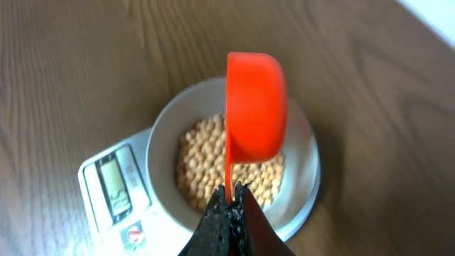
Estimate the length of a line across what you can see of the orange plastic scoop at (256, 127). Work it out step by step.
Physical size ≈ 2.6 cm
Edges: (226, 127), (285, 128)
Size in the image = √((285 - 226)² + (128 - 127)²) = 59 px
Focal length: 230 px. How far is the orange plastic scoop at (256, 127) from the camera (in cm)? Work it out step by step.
Distance = focal length · physical size / size in the image = 230 · 2.6 / 59 = 10.1 cm
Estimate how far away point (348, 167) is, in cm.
23.9
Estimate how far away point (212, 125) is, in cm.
20.7
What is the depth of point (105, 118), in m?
0.270
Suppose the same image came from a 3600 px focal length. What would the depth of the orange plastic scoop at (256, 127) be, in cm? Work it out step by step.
Distance = focal length · physical size / size in the image = 3600 · 2.6 / 59 = 158.6 cm
